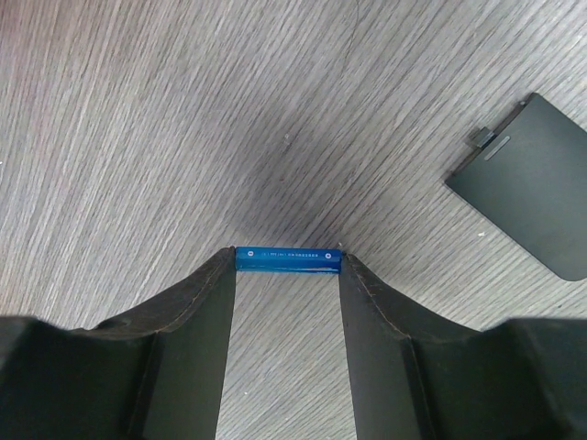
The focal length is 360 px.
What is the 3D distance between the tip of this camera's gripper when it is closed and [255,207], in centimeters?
2.8

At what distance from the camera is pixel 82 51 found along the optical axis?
15.7 cm

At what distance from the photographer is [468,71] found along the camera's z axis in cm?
11.5

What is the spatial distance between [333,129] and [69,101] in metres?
0.127

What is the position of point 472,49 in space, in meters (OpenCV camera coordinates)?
(0.057, -0.054, 0.113)

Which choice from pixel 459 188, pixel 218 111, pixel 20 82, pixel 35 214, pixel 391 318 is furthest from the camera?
pixel 35 214

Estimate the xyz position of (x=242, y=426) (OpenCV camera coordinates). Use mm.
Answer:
(-30, 118, 204)

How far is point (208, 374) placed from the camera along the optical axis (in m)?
0.085

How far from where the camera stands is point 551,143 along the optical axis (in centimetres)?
11.1

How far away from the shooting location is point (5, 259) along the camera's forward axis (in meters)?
0.219

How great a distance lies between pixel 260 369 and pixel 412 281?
0.306 ft

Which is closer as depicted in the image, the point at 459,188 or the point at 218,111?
the point at 459,188

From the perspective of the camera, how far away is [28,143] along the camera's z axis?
18.3 centimetres

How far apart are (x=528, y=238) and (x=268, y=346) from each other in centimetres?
12.3

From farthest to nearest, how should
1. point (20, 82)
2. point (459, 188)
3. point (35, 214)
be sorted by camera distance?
point (35, 214) → point (20, 82) → point (459, 188)

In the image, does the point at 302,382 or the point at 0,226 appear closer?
the point at 302,382

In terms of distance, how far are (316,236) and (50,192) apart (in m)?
0.146

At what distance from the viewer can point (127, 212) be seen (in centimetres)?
17.8

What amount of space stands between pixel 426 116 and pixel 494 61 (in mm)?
26

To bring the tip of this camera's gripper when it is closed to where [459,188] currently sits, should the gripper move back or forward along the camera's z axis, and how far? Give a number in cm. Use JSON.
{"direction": "back", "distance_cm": 2.5}

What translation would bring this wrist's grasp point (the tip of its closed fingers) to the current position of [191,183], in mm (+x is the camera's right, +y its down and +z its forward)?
(-44, -34, 12)

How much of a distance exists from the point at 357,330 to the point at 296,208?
6.9 centimetres

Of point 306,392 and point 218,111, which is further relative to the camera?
point 306,392

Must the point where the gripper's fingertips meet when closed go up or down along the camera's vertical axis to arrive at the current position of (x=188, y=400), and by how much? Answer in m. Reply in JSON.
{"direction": "down", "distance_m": 0.017}

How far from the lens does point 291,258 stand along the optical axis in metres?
0.142

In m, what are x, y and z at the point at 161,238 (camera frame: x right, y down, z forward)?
(-0.066, 0.009, 0.177)

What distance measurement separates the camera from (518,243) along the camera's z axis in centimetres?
12.4
